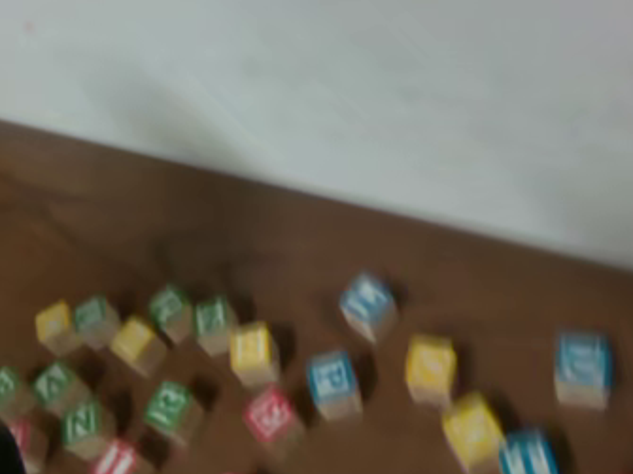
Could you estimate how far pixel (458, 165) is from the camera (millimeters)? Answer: I'd estimate 465 mm.
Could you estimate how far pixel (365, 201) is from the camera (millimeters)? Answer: I'd estimate 564 mm.
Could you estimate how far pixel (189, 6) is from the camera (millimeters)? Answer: I'd estimate 472 mm.
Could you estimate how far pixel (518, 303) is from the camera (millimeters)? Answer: I'd estimate 467 mm.
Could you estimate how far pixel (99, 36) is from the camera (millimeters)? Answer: I'd estimate 568 mm.
